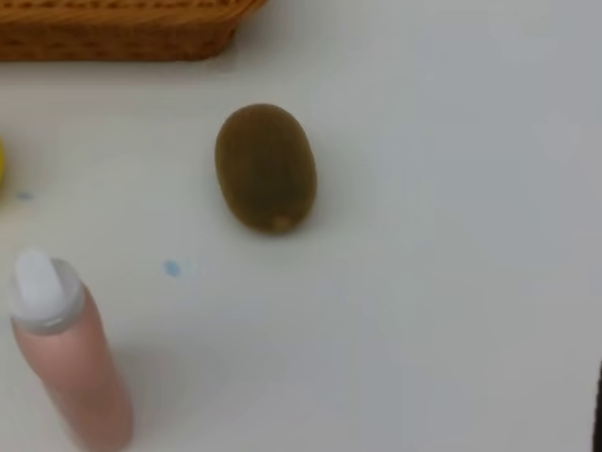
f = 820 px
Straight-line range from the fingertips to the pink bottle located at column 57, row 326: 189 mm.
